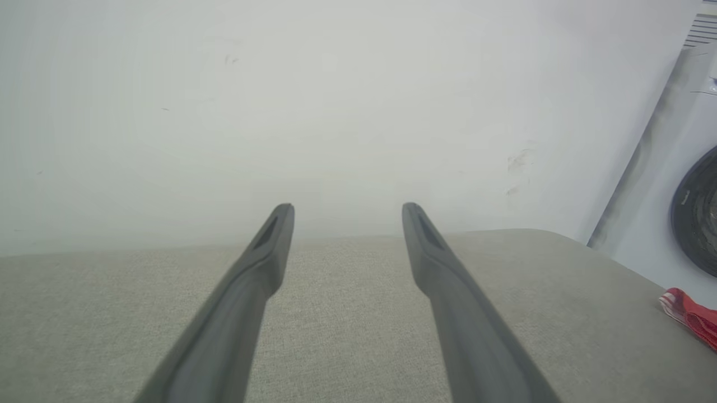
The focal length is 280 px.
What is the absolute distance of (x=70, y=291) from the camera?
0.897 feet

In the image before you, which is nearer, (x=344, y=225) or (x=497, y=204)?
(x=344, y=225)

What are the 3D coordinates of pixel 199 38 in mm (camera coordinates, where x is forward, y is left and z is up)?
(440, 258, 252)

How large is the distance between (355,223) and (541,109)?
0.570 metres

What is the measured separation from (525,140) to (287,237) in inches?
32.16

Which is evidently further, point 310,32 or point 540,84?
point 540,84

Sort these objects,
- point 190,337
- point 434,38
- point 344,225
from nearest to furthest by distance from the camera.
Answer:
point 190,337
point 434,38
point 344,225

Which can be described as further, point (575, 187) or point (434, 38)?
point (575, 187)

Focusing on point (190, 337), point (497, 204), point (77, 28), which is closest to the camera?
point (190, 337)

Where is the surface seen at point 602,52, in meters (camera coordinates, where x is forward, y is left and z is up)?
(0.705, -0.654, 0.376)

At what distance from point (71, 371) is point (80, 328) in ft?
0.157

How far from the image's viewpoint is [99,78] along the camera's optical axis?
0.418 metres

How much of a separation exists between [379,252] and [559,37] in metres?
0.691

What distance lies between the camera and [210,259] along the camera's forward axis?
0.361 metres

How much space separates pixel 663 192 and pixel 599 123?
0.326 m

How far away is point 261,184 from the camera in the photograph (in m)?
0.562

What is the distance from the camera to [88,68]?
1.341 feet

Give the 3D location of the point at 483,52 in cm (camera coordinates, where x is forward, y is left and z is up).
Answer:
(60.2, -27.7, 31.1)

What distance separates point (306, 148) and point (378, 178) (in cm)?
18.1

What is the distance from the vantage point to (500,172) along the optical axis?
2.466ft

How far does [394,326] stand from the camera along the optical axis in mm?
281

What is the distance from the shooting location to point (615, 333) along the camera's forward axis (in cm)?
31.1

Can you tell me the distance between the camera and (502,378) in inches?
2.00
